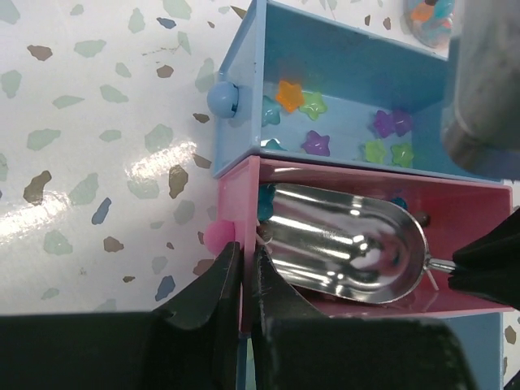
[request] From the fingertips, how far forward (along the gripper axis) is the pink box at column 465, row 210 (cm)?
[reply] 5.0 cm more.
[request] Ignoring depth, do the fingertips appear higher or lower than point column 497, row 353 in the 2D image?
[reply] In the 2D image, the fingertips appear higher than point column 497, row 353.
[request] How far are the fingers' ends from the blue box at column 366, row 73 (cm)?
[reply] approx 14.0 cm
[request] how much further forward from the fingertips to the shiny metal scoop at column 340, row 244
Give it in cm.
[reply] About 1.9 cm, forward only.
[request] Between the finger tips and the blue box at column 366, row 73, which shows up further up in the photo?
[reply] The blue box at column 366, row 73 is further up in the photo.
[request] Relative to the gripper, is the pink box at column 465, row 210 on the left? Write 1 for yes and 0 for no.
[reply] 0
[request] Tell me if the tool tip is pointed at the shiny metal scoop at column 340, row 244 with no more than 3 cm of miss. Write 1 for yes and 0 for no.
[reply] 0
